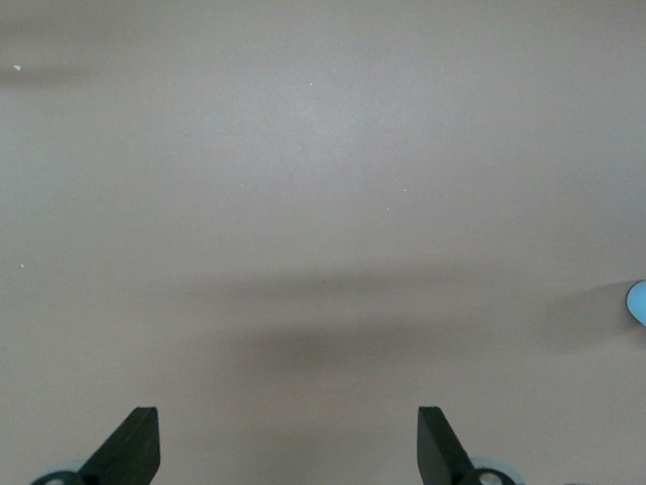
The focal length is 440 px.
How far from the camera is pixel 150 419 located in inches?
5.89

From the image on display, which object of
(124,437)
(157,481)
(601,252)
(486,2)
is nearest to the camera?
(124,437)

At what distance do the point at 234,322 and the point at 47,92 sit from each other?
14.53 inches

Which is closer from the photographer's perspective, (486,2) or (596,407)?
(486,2)

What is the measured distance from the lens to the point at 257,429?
0.601 metres

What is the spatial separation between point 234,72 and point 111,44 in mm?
152

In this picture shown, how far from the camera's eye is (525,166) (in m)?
0.550

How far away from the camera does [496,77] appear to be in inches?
21.04

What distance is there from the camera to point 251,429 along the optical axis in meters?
0.601

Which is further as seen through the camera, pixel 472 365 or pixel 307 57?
pixel 472 365

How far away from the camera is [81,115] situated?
0.541 m

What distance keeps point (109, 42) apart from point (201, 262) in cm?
28.9

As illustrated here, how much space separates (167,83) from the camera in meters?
0.536

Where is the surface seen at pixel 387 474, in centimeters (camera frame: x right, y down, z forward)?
(9.1, 32.5, 61.0)

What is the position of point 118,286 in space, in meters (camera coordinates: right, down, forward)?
(-0.269, 0.058, 0.573)

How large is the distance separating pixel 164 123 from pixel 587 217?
0.544 m

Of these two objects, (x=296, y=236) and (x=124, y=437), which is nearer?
(x=124, y=437)

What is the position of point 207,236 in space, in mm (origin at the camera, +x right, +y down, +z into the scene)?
(-149, -7, 563)

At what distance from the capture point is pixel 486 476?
10.2 cm

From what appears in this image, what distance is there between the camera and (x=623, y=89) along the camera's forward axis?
536 mm

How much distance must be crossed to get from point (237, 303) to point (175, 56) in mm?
316

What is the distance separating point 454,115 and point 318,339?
1.087ft

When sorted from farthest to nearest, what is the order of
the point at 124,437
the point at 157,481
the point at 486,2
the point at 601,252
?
1. the point at 157,481
2. the point at 601,252
3. the point at 486,2
4. the point at 124,437
